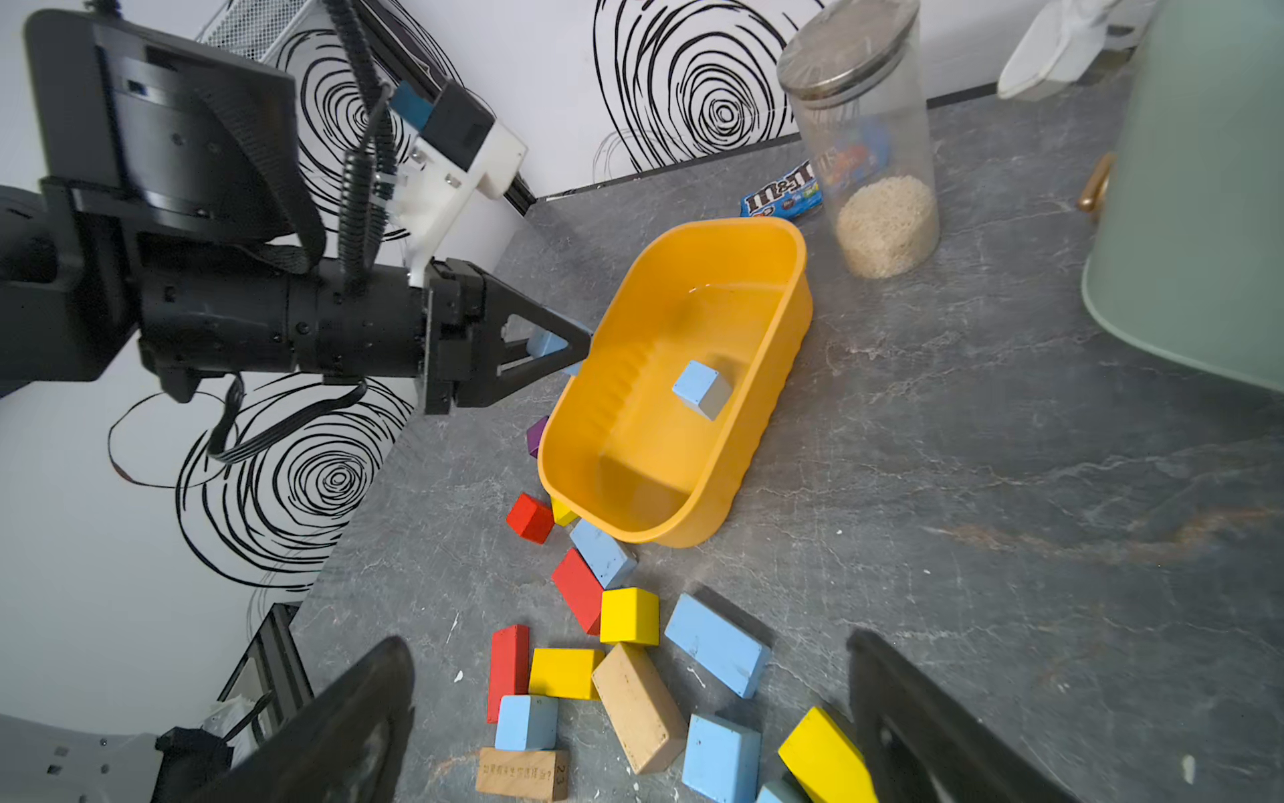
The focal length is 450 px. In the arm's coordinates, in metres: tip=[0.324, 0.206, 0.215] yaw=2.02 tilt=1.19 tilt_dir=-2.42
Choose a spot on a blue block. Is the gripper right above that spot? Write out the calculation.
Blue block: pixel (711, 640)
Going straight down, the gripper lands at: (850, 717)
Gap right in the image ≈ -0.067 m
Gap up in the image ≈ 0.038 m
Image right, in the arm's axes = (cos(yaw), sin(yaw)) = (cos(2.02), sin(2.02)) = (-0.434, 0.901)
Image up, in the arm's axes = (-sin(yaw), cos(yaw)) = (-0.901, -0.434)
Move = gap right × image right + gap up × image up = -0.067 × (-0.434, 0.901) + 0.038 × (-0.901, -0.434) = (-0.005, -0.077) m
New position = tip + move = (0.324, 0.206) + (-0.005, -0.077) = (0.319, 0.129) m
Distance to move = √((-0.005)² + (-0.077)²) = 0.077 m
Lined up (within 0.02 m)? 0.077 ≥ 0.02, so no
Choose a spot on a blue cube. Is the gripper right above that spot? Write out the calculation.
Blue cube: pixel (528, 712)
Going straight down, the gripper lands at: (850, 717)
Gap right in the image ≈ -0.201 m
Gap up in the image ≈ 0.006 m
Image right, in the arm's axes = (cos(yaw), sin(yaw)) = (cos(2.02), sin(2.02)) = (-0.434, 0.901)
Image up, in the arm's axes = (-sin(yaw), cos(yaw)) = (-0.901, -0.434)
Move = gap right × image right + gap up × image up = -0.201 × (-0.434, 0.901) + 0.006 × (-0.901, -0.434) = (0.082, -0.184) m
New position = tip + move = (0.324, 0.206) + (0.082, -0.184) = (0.406, 0.022) m
Distance to move = √(0.082² + (-0.184)²) = 0.201 m
Lined up (within 0.02 m)? 0.201 ≥ 0.02, so no
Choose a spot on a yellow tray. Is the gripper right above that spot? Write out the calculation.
Yellow tray: pixel (644, 466)
Going straight down, the gripper lands at: (850, 717)
Gap right in the image ≈ -0.118 m
Gap up in the image ≈ 0.168 m
Image right, in the arm's axes = (cos(yaw), sin(yaw)) = (cos(2.02), sin(2.02)) = (-0.434, 0.901)
Image up, in the arm's axes = (-sin(yaw), cos(yaw)) = (-0.901, -0.434)
Move = gap right × image right + gap up × image up = -0.118 × (-0.434, 0.901) + 0.168 × (-0.901, -0.434) = (-0.100, -0.179) m
New position = tip + move = (0.324, 0.206) + (-0.100, -0.179) = (0.224, 0.027) m
Distance to move = √((-0.100)² + (-0.179)²) = 0.205 m
Lined up (within 0.02 m)? 0.205 ≥ 0.02, so no
